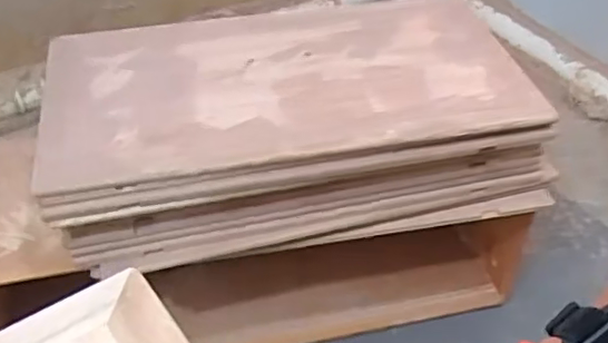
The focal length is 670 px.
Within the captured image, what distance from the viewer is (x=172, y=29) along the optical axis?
1167 mm

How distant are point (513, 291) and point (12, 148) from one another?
1037 mm

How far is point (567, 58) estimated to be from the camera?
1.857 metres

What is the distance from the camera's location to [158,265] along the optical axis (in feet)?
3.265

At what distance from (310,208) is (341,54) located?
0.267 meters

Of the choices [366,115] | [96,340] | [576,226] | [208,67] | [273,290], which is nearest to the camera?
[96,340]

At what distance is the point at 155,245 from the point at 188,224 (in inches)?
2.34

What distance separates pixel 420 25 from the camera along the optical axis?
1162 mm

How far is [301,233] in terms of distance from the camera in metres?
1.030

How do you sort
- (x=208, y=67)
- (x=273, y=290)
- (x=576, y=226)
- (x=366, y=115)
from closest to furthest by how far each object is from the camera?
1. (x=366, y=115)
2. (x=208, y=67)
3. (x=273, y=290)
4. (x=576, y=226)

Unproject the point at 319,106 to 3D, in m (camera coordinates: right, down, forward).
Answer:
(0.023, -0.099, 1.009)

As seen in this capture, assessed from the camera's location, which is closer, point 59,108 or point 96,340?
point 96,340

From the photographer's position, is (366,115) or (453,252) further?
(453,252)

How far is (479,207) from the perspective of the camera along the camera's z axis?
1.095 meters

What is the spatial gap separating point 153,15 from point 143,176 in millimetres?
1224

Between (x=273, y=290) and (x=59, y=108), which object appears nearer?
(x=59, y=108)

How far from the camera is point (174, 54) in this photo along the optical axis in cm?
112.5

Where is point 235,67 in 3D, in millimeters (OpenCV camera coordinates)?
(-112, -171, 1095)

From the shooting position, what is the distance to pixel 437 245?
4.733 ft

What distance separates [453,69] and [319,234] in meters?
0.343

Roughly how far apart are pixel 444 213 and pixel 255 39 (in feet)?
1.404

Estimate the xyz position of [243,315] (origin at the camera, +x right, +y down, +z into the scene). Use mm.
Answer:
(-119, 283, 1317)

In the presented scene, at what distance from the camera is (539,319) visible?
1355 millimetres
